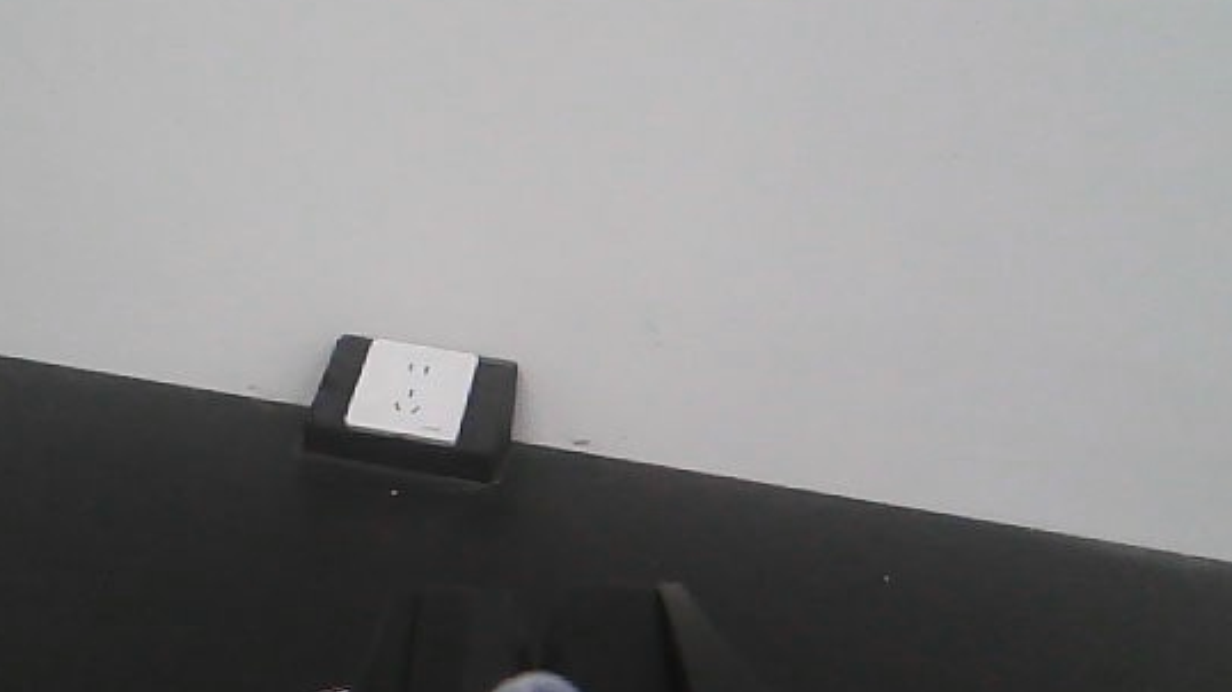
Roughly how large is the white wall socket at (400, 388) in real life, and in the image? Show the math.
Real size ≈ 8.3 cm
Endpoints: (359, 381), (467, 400)
Size in the image = sqrt((467 - 359)^2 + (400 - 381)^2) = 110 px
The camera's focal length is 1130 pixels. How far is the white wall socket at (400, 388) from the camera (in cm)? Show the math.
Distance = focal length * real size / size in the image = 1130 * 8.3 / 110 = 85.3 cm
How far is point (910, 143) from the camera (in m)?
0.791
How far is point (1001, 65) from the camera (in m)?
0.768
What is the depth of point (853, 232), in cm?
81.4
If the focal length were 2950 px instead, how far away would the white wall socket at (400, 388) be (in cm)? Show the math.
Distance = focal length * real size / size in the image = 2950 * 8.3 / 110 = 222.6 cm
